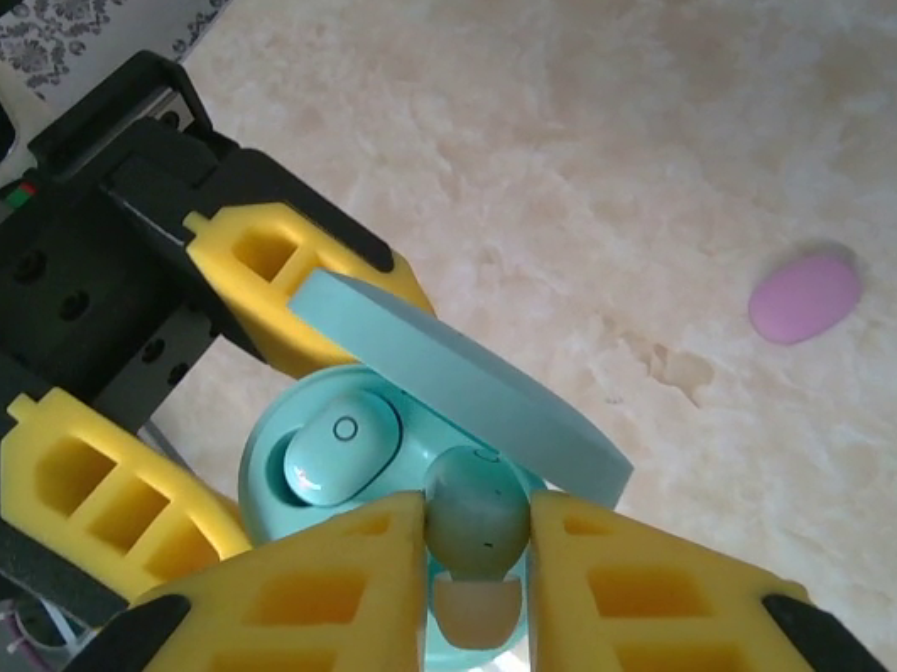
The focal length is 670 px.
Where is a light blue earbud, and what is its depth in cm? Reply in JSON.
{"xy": [477, 502], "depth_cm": 8.8}
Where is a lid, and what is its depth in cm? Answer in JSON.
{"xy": [462, 380], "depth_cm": 9.6}
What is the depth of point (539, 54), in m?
0.497
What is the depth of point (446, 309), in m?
0.467
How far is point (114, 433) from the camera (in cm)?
11.0
